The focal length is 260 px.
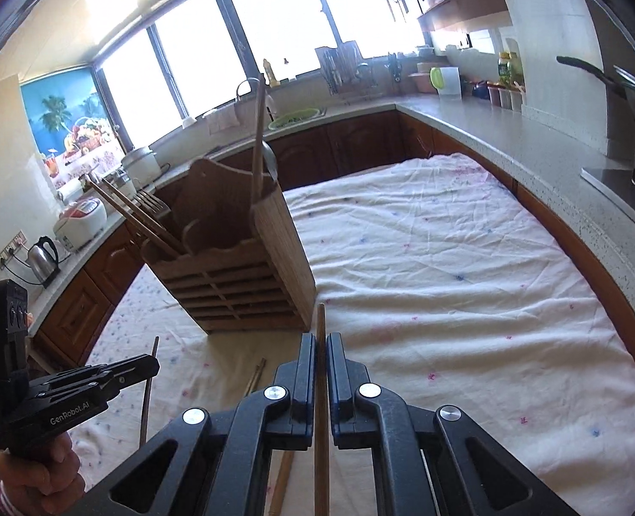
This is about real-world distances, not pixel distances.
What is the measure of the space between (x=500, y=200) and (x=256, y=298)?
377mm

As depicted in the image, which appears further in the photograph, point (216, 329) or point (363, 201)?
point (363, 201)

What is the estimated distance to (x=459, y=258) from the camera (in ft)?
0.893

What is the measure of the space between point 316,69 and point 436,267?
178.4 cm

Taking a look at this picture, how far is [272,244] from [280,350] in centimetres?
11.1

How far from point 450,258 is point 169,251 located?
12.19 inches

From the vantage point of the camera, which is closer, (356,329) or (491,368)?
(491,368)

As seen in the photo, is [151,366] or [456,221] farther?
[456,221]

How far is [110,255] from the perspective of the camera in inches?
38.45

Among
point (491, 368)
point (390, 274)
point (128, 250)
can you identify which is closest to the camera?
point (491, 368)

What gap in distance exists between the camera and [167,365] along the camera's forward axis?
0.894 ft

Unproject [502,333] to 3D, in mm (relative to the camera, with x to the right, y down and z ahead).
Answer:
(164, 64, 184)

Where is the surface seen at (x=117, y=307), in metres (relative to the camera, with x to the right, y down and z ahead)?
(-0.425, 0.098, 0.435)

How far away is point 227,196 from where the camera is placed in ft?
0.792

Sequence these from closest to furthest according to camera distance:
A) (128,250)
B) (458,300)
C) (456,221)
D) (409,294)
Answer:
(458,300), (409,294), (456,221), (128,250)

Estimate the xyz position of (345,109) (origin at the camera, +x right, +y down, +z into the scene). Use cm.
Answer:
(13.9, -75.9, 118.8)

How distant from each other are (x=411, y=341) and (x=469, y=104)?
1004 millimetres

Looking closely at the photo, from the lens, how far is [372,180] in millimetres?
485

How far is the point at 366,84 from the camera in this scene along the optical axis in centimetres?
128.7

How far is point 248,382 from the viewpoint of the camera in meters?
0.227

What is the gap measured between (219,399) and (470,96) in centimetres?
142.1

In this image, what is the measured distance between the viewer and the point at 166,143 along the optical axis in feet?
5.629

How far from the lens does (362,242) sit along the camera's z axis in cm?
35.0
